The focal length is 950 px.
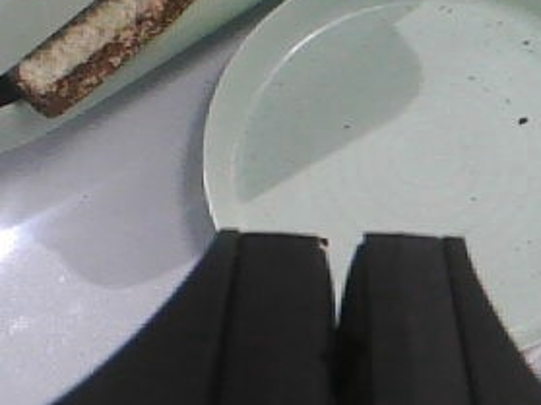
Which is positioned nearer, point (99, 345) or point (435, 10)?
point (99, 345)

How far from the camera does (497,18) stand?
0.418 metres

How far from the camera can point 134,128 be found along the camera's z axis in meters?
0.425

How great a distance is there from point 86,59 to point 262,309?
267 millimetres

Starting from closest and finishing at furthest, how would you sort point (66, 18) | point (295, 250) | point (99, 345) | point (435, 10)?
point (295, 250) < point (66, 18) < point (99, 345) < point (435, 10)

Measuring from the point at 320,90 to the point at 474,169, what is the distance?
0.248ft

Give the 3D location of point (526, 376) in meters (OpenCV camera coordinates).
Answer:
(0.024, 0.016, 0.089)

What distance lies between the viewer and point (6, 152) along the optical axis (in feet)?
1.410

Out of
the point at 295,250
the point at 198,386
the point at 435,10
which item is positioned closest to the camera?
the point at 198,386

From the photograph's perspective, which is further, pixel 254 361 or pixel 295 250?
pixel 295 250

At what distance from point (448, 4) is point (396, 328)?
350mm

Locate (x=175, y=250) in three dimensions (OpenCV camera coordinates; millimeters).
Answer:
(-39, 19, 400)

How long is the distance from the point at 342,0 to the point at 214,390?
355 mm

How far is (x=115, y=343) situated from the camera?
388 millimetres

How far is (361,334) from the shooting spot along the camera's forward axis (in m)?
0.098

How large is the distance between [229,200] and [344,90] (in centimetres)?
7.1

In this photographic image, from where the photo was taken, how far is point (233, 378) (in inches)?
3.54

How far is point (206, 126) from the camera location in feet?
1.291

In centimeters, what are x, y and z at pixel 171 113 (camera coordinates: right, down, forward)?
(-4.4, -4.0, 42.6)

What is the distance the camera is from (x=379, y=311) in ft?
0.326

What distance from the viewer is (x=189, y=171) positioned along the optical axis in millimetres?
413

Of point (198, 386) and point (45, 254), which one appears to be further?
point (45, 254)
